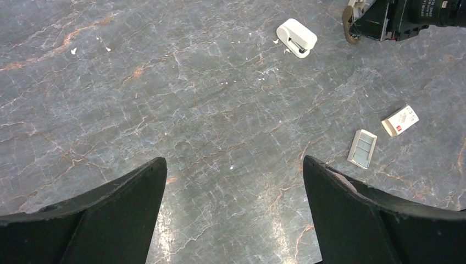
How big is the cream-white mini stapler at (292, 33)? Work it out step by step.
True size ~ 6.2 cm
Opposite edges: (282, 24), (310, 49)
Apparent size = sqrt((310 - 282)**2 + (49 - 24)**2) = 38 px
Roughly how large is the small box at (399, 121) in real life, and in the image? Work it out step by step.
True size ~ 5.7 cm
Opposite edges: (386, 130), (414, 112)
Apparent size = sqrt((414 - 386)**2 + (130 - 112)**2) = 33 px
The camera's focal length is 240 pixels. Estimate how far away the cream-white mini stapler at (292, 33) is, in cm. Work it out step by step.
Distance from the camera = focal length * true size / apparent size = 240 * 6.2 / 38 = 39.2 cm
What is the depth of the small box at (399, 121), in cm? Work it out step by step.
Distance from the camera = focal length * true size / apparent size = 240 * 5.7 / 33 = 41.5 cm
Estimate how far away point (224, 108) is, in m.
0.36
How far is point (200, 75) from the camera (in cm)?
36.9
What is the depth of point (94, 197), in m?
0.09
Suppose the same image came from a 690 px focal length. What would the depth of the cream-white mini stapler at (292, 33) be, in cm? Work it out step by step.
Distance from the camera = focal length * true size / apparent size = 690 * 6.2 / 38 = 112.6 cm
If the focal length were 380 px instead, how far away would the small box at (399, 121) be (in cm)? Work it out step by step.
Distance from the camera = focal length * true size / apparent size = 380 * 5.7 / 33 = 65.6 cm
